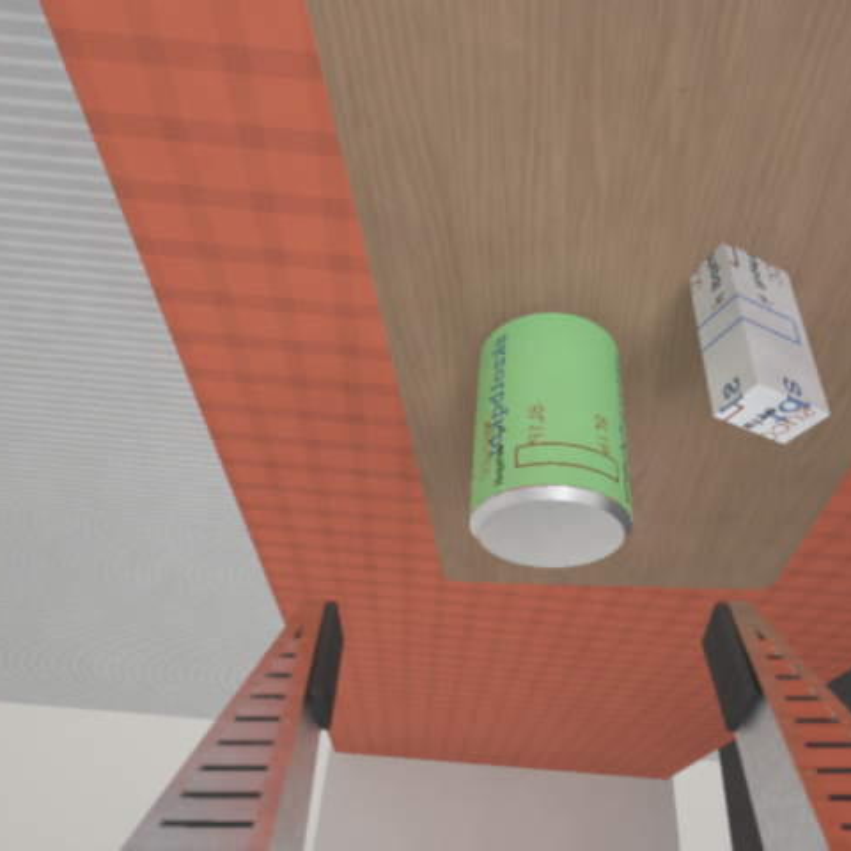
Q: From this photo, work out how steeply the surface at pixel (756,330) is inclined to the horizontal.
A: About 90°
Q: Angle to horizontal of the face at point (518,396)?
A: About 90°
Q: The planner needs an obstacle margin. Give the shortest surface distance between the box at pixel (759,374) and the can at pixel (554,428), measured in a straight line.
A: About 48 mm
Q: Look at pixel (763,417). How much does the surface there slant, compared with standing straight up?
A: About 90°
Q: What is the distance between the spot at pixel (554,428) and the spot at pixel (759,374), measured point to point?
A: About 86 mm
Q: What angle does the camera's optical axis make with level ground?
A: About 36°
